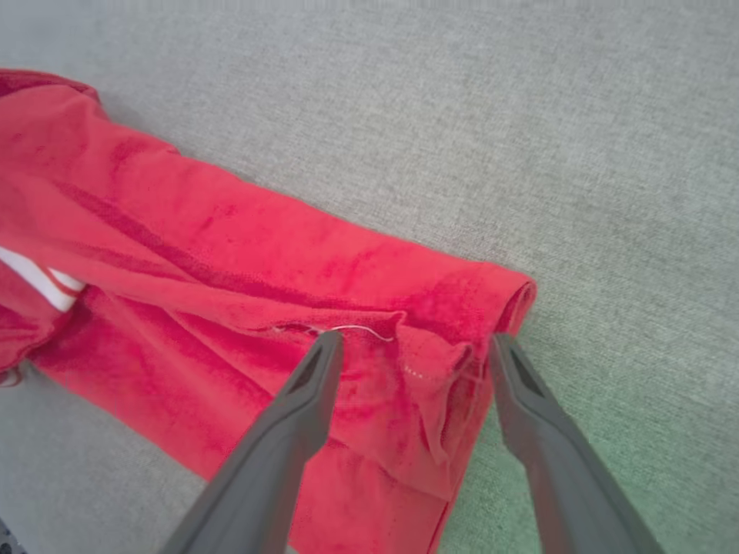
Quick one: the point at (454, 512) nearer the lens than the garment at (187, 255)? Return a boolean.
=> True
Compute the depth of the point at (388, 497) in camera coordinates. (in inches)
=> Estimated at 5 in.
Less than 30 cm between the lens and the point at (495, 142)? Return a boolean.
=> True
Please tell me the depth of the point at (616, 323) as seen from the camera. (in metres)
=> The depth is 0.12 m.
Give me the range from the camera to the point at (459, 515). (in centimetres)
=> I'd say 12 cm.
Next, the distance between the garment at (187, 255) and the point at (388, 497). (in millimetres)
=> I'd say 125 mm.
